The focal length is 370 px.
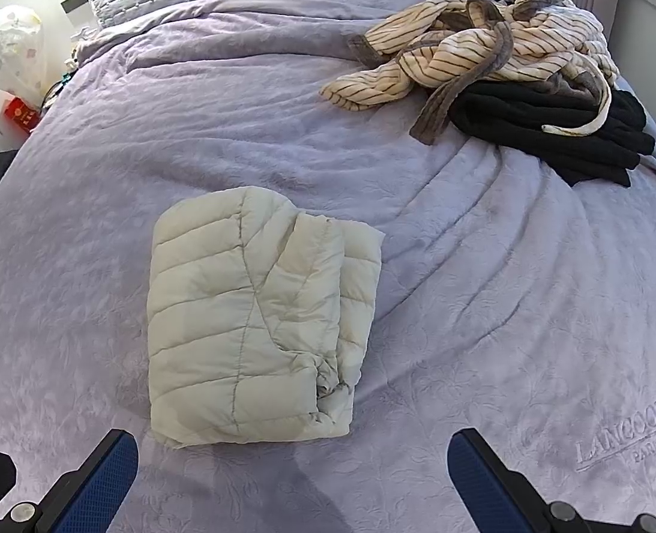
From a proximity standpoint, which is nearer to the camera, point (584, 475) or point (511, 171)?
point (584, 475)

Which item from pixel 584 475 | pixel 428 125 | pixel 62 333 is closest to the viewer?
pixel 584 475

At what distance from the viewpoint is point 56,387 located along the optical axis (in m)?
0.336

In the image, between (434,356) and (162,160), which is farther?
(162,160)

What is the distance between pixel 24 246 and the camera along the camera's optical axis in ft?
1.639

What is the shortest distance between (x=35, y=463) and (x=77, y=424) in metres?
0.080

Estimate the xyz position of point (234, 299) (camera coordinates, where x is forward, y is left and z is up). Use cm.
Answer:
(34.9, 9.1, -3.1)

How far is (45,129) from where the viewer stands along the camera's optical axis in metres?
0.817

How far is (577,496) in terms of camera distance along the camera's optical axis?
0.795 ft

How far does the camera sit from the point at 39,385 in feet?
1.107

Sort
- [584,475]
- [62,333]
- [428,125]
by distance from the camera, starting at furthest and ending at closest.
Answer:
[428,125] → [62,333] → [584,475]

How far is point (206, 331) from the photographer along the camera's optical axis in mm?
330

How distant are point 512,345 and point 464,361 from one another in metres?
0.055

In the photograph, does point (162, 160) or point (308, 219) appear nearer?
point (308, 219)

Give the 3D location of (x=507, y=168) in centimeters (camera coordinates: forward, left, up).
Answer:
(43.7, -23.7, 13.6)

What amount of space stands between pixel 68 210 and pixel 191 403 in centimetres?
47.8

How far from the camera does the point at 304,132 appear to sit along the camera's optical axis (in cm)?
55.1

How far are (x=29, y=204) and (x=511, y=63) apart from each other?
0.933 meters

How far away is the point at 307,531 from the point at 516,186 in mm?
453

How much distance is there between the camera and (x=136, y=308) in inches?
15.55

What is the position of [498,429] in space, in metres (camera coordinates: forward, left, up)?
(0.290, -0.161, -0.142)

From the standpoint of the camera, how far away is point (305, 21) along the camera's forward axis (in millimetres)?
785

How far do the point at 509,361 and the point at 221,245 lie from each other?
0.318 m
